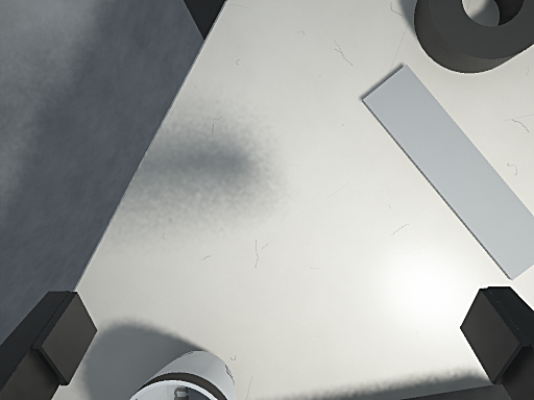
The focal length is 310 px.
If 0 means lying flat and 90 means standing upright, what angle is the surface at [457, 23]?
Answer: 0 degrees
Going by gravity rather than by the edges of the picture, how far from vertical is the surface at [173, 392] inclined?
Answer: 90 degrees
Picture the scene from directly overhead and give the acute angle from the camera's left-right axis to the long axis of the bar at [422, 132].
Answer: 51 degrees
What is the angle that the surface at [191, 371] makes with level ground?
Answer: 83 degrees
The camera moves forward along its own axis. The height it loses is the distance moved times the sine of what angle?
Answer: 86 degrees
